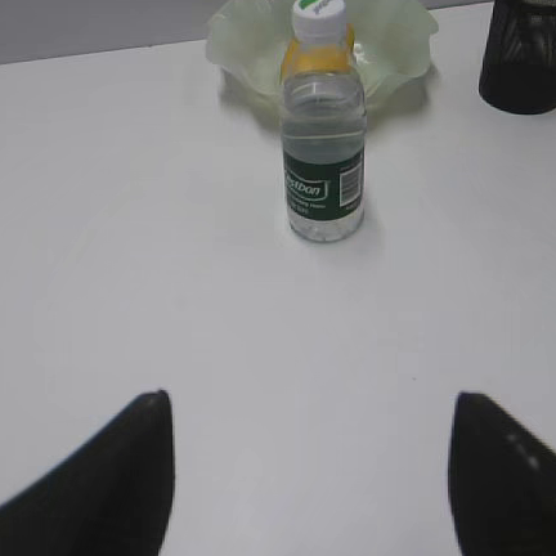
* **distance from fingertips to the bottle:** 30.7 cm
